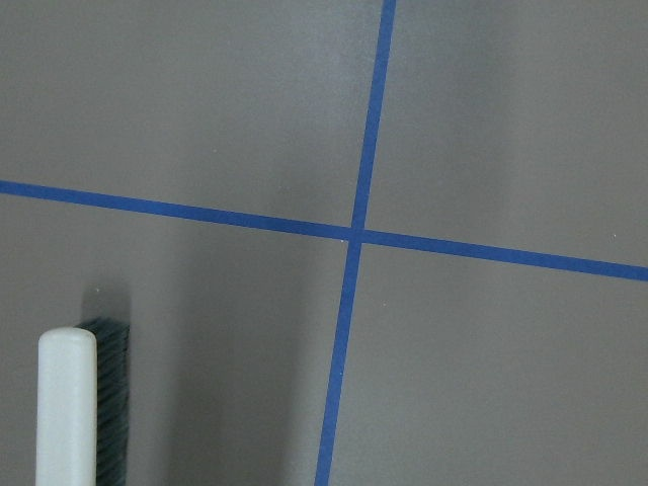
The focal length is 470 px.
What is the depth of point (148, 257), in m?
0.355
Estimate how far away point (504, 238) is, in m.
0.342
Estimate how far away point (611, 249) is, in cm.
33.8
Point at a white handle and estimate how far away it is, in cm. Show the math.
Pixel: (66, 430)
Edge pixels: (38, 406), (96, 407)
Size in pixels = sqrt((96 - 38)^2 + (407 - 406)^2) = 58 px
Real size ≈ 3.6 cm
Distance from the camera = focal length * real size / size in pixels = 470 * 3.6 / 58 = 29.2 cm
